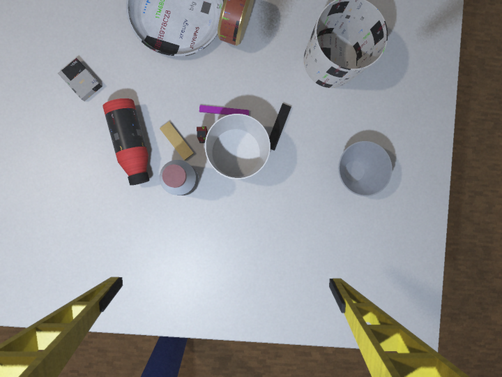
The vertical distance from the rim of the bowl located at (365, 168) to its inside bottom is 45 millimetres.
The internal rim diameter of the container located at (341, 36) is 101 millimetres.
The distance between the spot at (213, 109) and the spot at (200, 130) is 70 millimetres.
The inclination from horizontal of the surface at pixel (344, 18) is 86°.
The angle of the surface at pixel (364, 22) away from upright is 3°.
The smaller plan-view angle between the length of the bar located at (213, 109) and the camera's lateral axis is 5°.
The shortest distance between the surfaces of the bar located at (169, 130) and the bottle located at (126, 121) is 27 millimetres.
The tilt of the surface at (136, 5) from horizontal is 29°.
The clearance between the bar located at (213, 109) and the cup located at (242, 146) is 22 millimetres.
